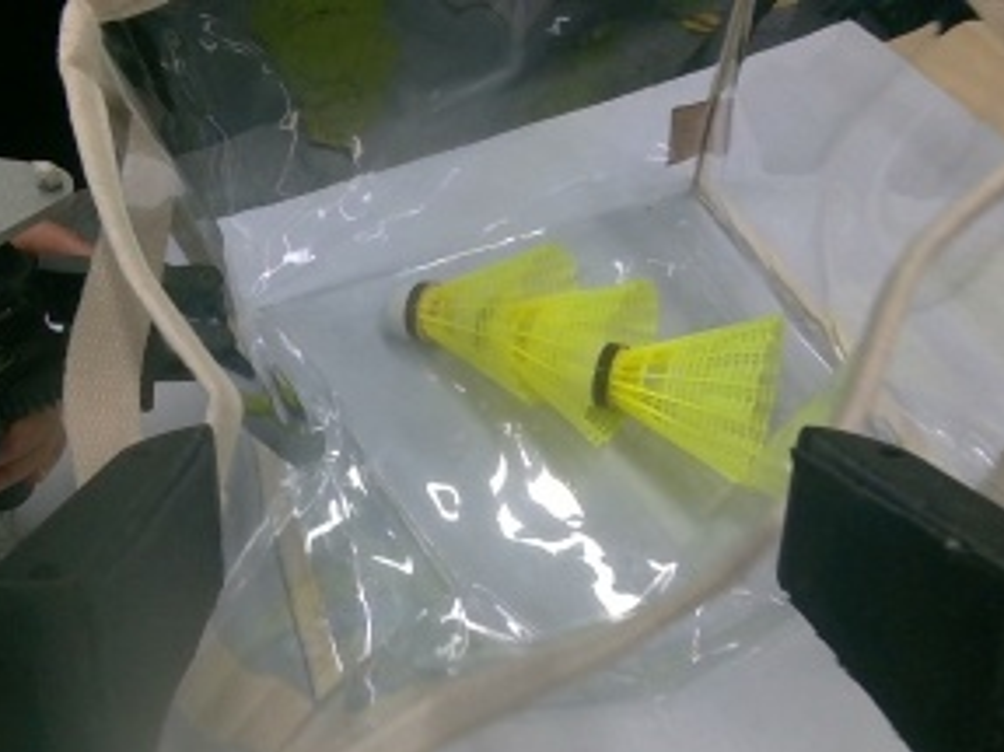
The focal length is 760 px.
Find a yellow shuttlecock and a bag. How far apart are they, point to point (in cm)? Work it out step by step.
Yellow shuttlecock: at (694, 382), depth: about 28.0 cm
Bag: at (491, 571), depth: about 28.4 cm
Difference in the image plane: about 10.3 cm
Depth difference = 28.4 - 28.0 = 0.4 cm
Distance = sqrt(difference in the image plane^2 + depth difference^2) = sqrt(10.3^2 + 0.4^2) = 10.3 cm
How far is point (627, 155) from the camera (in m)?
0.40
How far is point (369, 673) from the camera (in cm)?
26.7
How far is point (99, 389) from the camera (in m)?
0.21
